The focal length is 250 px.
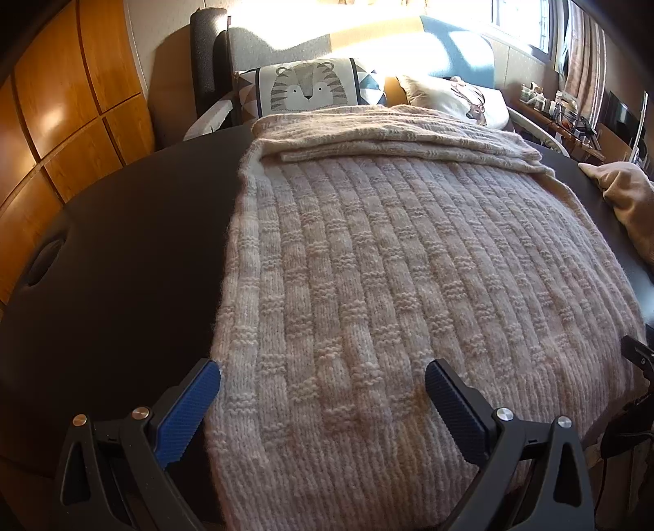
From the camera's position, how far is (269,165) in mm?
250

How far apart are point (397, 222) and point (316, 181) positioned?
92 millimetres

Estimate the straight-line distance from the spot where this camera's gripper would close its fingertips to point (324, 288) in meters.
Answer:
0.04

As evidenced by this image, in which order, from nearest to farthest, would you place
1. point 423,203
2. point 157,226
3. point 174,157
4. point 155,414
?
1. point 155,414
2. point 423,203
3. point 157,226
4. point 174,157

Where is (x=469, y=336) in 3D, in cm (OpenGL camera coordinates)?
(8.3, -2.9, -12.3)

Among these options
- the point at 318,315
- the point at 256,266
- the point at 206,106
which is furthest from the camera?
the point at 206,106

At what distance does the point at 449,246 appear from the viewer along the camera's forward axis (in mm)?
164

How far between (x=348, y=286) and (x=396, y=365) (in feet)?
0.18

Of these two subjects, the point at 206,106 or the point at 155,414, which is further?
the point at 206,106

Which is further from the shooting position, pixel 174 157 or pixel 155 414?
pixel 174 157

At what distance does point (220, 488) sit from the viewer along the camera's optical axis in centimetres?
8.5

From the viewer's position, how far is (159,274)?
19.1 cm

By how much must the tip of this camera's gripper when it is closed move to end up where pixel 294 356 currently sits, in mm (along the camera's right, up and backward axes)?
(-14, -3, 2)

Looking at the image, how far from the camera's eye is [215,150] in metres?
0.34

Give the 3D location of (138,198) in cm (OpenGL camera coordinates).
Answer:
(-27.6, 13.0, -28.6)

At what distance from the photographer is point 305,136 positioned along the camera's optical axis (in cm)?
24.2

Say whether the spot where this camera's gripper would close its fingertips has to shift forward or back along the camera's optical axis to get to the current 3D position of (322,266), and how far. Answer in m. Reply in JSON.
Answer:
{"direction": "forward", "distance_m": 0.032}

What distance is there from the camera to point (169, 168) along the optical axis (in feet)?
1.08

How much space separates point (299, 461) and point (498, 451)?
86 millimetres

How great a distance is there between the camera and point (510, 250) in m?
0.16

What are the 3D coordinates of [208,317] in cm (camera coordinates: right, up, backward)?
(-8.0, -2.2, -16.4)

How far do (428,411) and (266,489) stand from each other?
0.09 m

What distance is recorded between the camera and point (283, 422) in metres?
0.11

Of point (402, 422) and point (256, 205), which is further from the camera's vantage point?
point (256, 205)

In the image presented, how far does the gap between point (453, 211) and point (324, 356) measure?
161 millimetres

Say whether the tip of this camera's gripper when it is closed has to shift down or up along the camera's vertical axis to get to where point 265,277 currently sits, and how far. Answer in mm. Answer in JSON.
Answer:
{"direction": "up", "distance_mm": 40}

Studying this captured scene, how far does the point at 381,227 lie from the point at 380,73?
848mm
